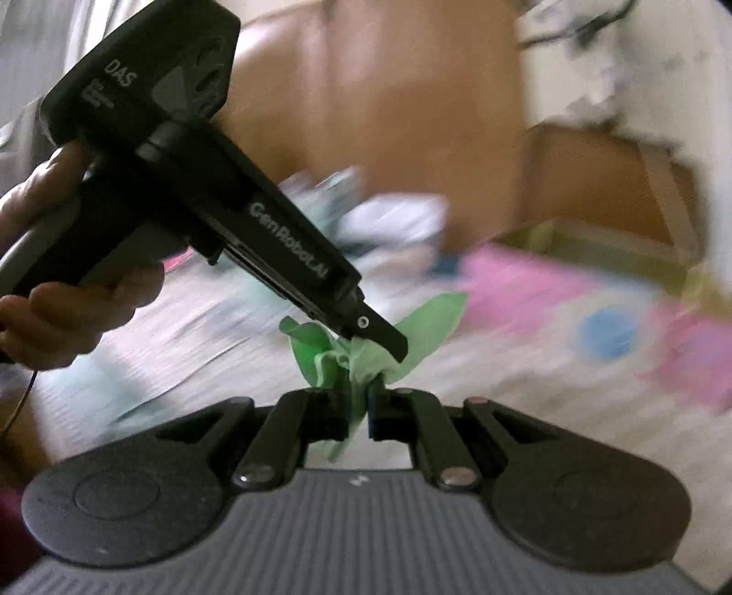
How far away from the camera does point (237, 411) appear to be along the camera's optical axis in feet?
0.257

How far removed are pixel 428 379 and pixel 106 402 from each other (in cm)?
25.1

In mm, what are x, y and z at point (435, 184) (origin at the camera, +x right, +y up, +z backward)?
(147, 200, -593)

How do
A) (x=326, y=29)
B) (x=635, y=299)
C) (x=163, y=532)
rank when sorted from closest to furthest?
(x=163, y=532) → (x=635, y=299) → (x=326, y=29)

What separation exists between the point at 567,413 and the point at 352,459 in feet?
0.503

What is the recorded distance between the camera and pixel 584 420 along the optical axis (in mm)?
187

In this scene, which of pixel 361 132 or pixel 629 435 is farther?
pixel 361 132

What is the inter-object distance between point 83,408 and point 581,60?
2.632ft

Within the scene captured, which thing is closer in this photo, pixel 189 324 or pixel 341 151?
pixel 189 324

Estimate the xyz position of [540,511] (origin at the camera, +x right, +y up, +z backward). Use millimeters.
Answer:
(30, -36, -41)

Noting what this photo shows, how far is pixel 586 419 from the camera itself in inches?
7.41

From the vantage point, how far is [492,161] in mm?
530

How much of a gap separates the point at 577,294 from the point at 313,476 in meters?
0.258

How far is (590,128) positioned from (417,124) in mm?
317

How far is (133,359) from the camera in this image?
0.841 feet

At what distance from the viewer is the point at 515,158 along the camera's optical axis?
20.02 inches

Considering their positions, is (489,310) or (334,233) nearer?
(489,310)

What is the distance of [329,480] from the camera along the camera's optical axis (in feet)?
0.180

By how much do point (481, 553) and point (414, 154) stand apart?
0.635 metres

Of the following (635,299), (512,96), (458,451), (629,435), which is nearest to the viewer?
(458,451)

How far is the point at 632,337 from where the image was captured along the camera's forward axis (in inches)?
7.95

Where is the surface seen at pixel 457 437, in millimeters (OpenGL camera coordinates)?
(23, -32, -69)

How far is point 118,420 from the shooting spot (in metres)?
0.187
